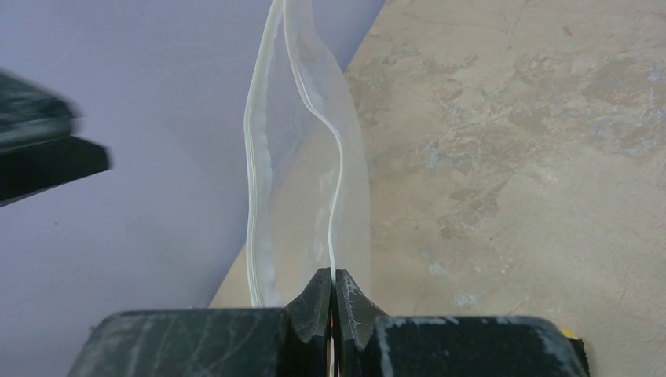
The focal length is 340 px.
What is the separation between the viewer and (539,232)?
0.272 metres

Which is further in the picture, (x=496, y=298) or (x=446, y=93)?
(x=446, y=93)

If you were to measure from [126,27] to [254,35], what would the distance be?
5.84 inches

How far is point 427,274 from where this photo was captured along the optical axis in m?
0.319

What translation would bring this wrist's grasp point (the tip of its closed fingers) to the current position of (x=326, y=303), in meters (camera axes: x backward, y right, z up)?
(0.048, -0.001, 0.004)

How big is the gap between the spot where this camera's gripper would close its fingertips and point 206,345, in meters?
0.117

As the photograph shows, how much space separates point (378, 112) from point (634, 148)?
263 millimetres

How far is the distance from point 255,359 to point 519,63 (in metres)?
0.387

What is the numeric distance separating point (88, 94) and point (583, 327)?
50.5 centimetres

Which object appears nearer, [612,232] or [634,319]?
[634,319]

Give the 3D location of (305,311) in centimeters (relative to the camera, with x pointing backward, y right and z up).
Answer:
(-9.0, -0.9, -3.1)

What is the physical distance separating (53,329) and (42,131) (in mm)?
468

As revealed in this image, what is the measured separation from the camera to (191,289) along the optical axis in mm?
532

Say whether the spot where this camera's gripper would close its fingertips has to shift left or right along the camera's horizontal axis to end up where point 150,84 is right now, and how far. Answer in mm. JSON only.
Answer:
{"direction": "left", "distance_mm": 221}

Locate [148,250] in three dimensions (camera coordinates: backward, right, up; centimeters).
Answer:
(-47.1, -26.5, -8.1)

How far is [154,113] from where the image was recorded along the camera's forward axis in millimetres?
413

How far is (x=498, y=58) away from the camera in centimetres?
35.4

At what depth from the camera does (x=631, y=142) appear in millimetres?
253

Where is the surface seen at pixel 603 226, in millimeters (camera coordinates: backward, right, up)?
(-246, 193, -25)

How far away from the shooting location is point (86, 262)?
43.0 cm

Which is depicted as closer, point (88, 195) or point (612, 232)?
point (612, 232)

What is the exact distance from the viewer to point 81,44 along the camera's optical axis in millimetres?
351

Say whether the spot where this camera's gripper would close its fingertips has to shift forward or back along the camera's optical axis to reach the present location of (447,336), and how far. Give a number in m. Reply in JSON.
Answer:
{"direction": "back", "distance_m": 0.114}

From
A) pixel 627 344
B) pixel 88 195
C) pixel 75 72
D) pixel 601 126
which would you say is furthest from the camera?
pixel 88 195

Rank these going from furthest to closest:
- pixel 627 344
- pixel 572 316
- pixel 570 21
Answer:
1. pixel 570 21
2. pixel 572 316
3. pixel 627 344

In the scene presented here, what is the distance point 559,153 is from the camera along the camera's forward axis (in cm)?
28.3
